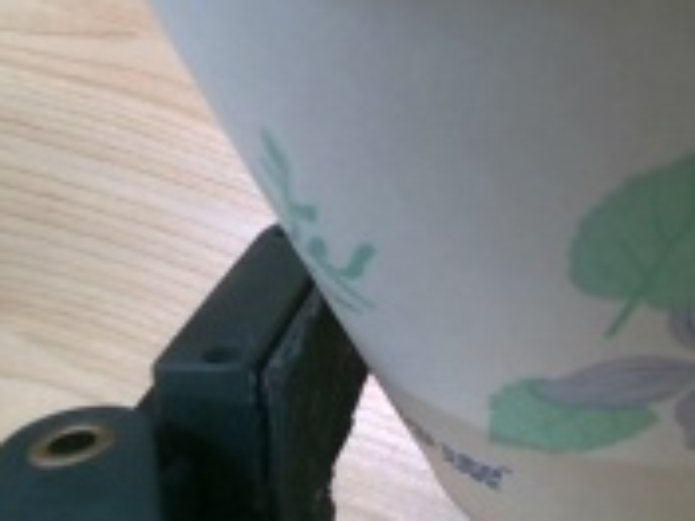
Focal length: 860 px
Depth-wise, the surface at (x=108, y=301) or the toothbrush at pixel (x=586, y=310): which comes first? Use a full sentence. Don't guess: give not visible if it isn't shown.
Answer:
not visible
Checking: how far is the surface at (x=53, y=297) from the surface at (x=428, y=333)? Use a full sentence.
Answer:
The distance separating the surface at (x=53, y=297) and the surface at (x=428, y=333) is roughly 171 millimeters.
